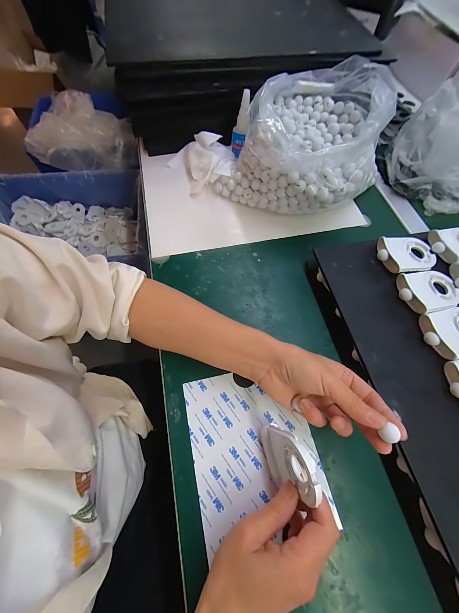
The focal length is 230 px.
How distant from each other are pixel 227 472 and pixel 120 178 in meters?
0.950

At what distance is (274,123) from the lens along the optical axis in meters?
0.322

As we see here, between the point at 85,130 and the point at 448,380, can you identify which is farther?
the point at 85,130

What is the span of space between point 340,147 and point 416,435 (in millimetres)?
346

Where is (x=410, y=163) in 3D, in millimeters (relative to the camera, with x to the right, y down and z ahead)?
(355, -280, 452)

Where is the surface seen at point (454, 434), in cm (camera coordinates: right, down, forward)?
(23.8, 13.6, 24.4)

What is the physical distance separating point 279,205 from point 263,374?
0.280 m

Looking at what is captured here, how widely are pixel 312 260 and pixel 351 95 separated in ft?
0.969

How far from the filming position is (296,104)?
1.358ft

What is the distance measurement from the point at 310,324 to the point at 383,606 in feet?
0.914

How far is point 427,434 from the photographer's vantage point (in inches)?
9.61

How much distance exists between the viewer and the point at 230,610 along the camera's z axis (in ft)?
0.546

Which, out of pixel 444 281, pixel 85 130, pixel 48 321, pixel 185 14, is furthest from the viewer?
pixel 85 130

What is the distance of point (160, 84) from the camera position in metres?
0.381

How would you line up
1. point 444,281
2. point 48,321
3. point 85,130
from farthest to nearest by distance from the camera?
point 85,130 > point 444,281 > point 48,321

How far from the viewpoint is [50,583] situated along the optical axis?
0.160 m

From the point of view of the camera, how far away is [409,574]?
8.77 inches

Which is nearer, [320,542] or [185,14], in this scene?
[320,542]

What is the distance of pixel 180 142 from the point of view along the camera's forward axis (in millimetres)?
451

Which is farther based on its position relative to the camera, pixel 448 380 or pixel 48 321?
pixel 448 380

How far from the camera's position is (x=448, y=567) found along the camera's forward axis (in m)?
0.218

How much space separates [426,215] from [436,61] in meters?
0.473

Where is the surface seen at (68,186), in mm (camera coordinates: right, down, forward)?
(-591, -438, 846)
